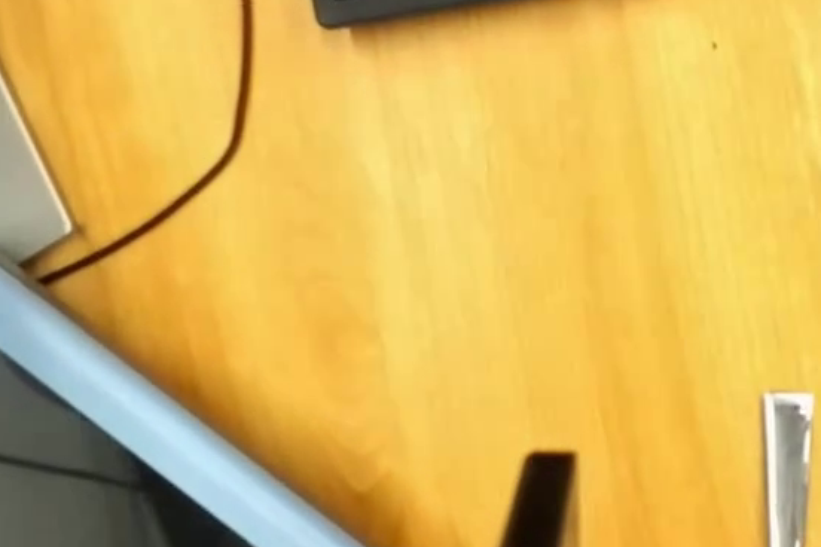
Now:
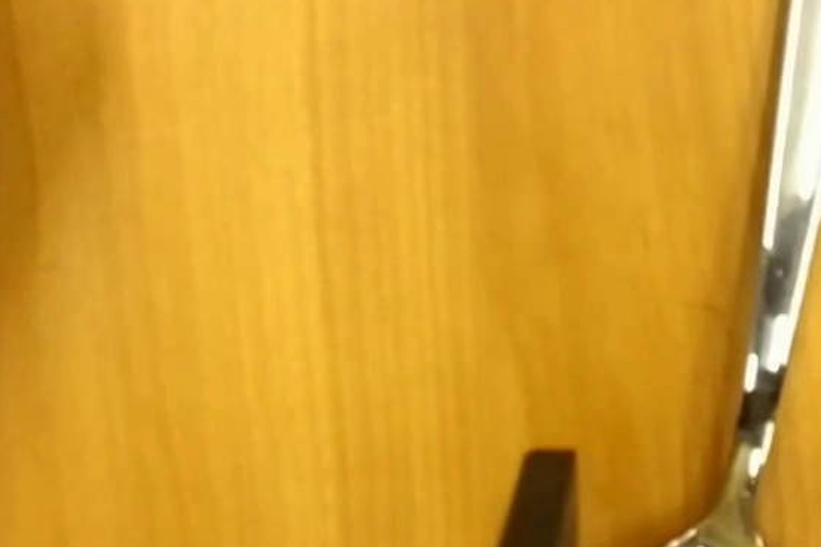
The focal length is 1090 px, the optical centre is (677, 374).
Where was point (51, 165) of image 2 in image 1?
out of view
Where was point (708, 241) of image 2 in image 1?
out of view
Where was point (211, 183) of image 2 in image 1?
out of view
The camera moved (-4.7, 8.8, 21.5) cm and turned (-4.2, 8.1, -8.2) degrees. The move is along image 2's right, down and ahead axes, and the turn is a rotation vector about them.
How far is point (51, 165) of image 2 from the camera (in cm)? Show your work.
In image 1: out of view, so can't triangulate
Depth ~ 18.4 cm
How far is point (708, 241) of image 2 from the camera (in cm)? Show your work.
In image 1: out of view, so can't triangulate
Depth ~ 19.1 cm
